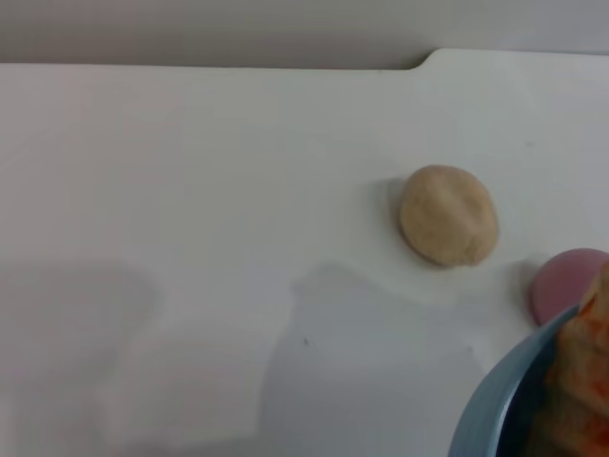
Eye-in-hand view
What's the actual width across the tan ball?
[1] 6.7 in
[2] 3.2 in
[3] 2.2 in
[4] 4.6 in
3
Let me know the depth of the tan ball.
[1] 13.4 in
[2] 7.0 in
1
